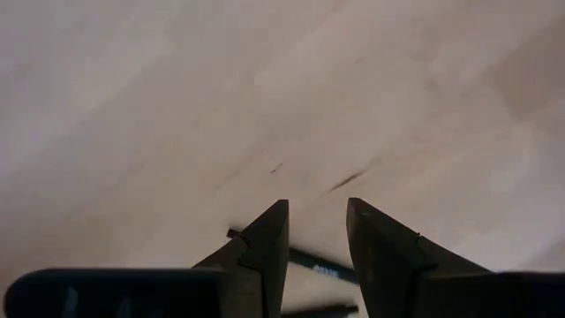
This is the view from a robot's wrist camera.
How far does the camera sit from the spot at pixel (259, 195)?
approx. 20.1 centimeters
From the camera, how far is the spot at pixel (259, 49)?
approx. 19.2 centimeters
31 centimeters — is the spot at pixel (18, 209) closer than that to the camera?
yes
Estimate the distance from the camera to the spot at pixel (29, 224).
approx. 18.4 centimeters
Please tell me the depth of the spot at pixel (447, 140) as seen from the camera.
approx. 21.4 centimeters
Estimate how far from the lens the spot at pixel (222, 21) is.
approx. 18.7 centimeters
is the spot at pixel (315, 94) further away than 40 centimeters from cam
no
